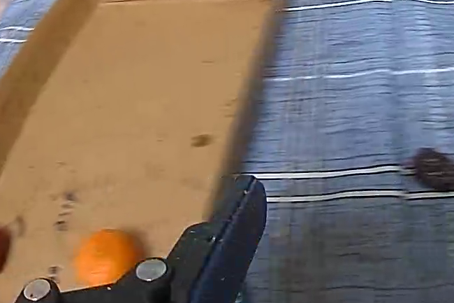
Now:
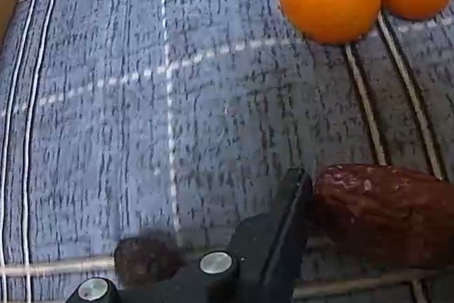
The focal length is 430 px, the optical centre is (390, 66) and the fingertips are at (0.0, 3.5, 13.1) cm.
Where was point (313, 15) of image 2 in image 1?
out of view
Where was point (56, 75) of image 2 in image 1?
[338, 63]
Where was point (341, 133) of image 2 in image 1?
out of view
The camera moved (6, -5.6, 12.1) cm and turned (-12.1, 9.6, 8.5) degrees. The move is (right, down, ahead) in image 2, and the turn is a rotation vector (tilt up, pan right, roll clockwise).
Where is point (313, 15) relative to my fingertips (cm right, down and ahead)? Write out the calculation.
In image 1: out of view, so can't triangulate
Depth by eye ≈ 13.7 cm
Right of the camera = (x - centre x) * depth / focal length = (313 - 390) * 13.7 / 430 = -2.5 cm
Down from the camera = (y - centre y) * depth / focal length = (15 - 66) * 13.7 / 430 = -1.6 cm
From the fingertips = (right, down, depth) - fingertips = (-2.5, -1.6, 13.7) - (0.0, 3.5, 13.1) = (-2.5, -5.1, 0.6) cm
Is that point where the fingertips would close? no
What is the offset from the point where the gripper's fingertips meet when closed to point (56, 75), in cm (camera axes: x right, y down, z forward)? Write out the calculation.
In image 1: (338, 63)
Lens distortion: too large to triangulate
Depth by eye ≈ 14.3 cm
Right of the camera ≈ -14.2 cm
Down from the camera ≈ 0.4 cm
From the fingertips = (right, down, depth) - fingertips = (-14.2, 0.4, 14.3) - (0.0, 3.5, 13.1) = (-14.2, -3.1, 1.2) cm
Is that point where the fingertips would close? no
